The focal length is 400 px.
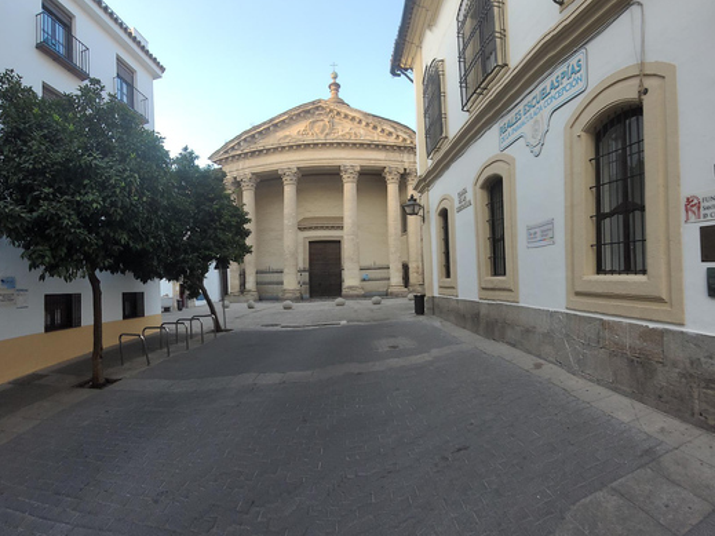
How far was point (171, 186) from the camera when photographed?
7.52 metres

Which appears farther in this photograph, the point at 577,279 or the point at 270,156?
the point at 270,156

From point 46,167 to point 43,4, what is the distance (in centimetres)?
655

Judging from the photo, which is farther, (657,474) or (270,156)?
(270,156)

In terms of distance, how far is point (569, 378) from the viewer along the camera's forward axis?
4796 millimetres

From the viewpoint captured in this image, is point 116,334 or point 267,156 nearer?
point 116,334

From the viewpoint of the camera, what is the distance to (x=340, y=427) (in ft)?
14.5

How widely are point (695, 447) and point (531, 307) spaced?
10.4ft

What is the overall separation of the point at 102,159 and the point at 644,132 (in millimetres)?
7176

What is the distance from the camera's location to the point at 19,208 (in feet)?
18.7

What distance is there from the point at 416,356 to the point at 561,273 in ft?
9.85

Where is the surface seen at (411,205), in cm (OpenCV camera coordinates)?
(193, -223, 1403)

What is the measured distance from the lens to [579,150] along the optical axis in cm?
478

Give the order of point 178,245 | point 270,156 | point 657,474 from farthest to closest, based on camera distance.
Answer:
point 270,156, point 178,245, point 657,474

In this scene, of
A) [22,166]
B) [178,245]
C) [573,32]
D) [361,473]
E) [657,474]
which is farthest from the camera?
[178,245]

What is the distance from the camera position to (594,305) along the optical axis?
4.59 metres

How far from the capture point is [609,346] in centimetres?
430

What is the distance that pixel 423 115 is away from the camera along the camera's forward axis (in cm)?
1330

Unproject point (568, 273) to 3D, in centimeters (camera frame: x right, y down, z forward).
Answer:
(275, 6, 513)

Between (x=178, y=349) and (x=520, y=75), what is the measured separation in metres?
9.84

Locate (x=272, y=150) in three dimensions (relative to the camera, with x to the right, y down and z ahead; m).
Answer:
(-5.79, -8.13, 27.46)

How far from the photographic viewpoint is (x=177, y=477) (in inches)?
142

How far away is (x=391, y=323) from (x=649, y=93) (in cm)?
992
